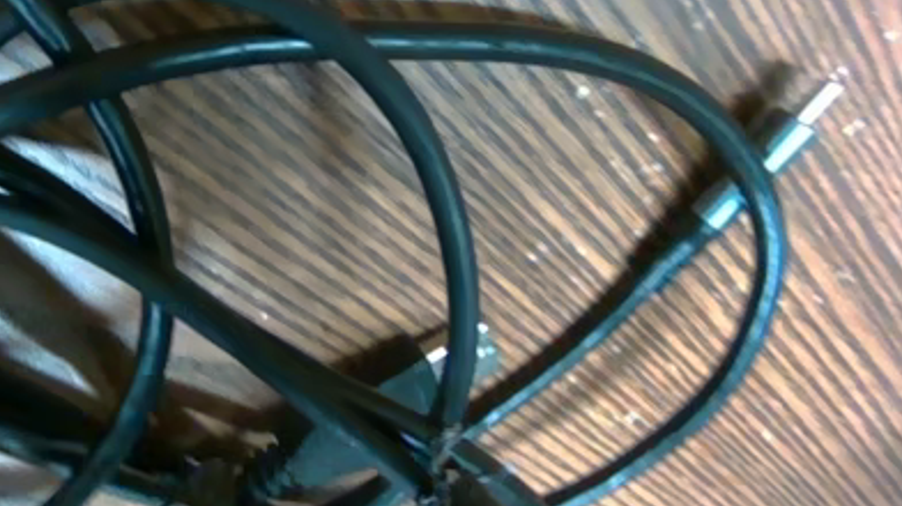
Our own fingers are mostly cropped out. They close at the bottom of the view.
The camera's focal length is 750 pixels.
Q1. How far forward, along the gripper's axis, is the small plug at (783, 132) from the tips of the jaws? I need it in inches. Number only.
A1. 2.0

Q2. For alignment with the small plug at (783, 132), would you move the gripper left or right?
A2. right

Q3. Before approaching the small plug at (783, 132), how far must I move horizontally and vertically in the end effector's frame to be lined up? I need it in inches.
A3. right: 3.0; up: 1.3

